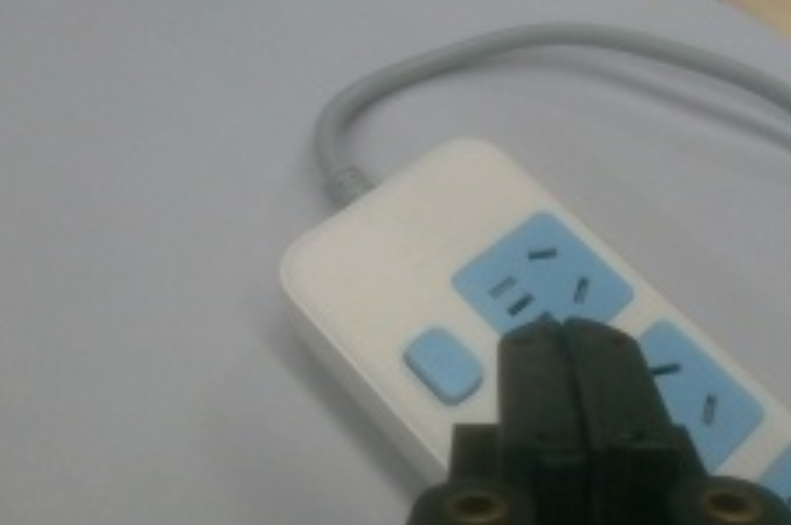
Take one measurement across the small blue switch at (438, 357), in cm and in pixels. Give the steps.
True size ~ 1.7 cm
Edge pixels: (418, 337), (470, 389)
Size in pixels = sqrt((470 - 418)**2 + (389 - 337)**2) = 74 px
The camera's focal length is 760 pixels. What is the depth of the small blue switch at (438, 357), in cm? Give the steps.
Depth = focal length * true size / size in pixels = 760 * 1.7 / 74 = 17.5 cm
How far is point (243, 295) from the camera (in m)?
0.211
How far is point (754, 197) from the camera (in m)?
0.244
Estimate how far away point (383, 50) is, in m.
0.256
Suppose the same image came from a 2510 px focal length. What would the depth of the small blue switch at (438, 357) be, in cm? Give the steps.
Depth = focal length * true size / size in pixels = 2510 * 1.7 / 74 = 57.7 cm
